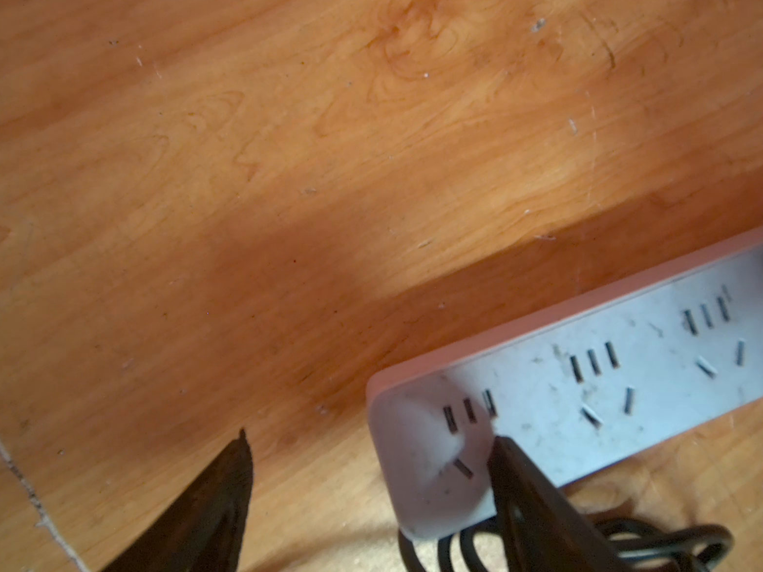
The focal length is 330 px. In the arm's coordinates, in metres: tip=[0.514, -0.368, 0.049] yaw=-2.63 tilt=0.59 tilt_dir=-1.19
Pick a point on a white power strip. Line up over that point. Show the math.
White power strip: at (595, 377)
Spot straight below the gripper: (368, 455)
Gap right in the image ≈ 0.067 m
Gap up in the image ≈ 0.020 m
Image right, in the arm's axes = (cos(yaw), sin(yaw)) = (cos(-2.63), sin(-2.63)) = (-0.872, -0.490)
Image up, in the arm's axes = (-sin(yaw), cos(yaw)) = (0.490, -0.872)
Move = gap right * image right + gap up * image up = 0.067 * (-0.872, -0.490) + 0.020 * (0.490, -0.872) = (-0.049, -0.050) m
Target = tip + move = (0.514, -0.368) + (-0.049, -0.050) = (0.465, -0.418) m
Distance to move = sqrt((-0.049)^2 + (-0.050)^2) = 0.070 m
Lined up to begin with (within 0.02 m)? 0.070 >= 0.02, so no
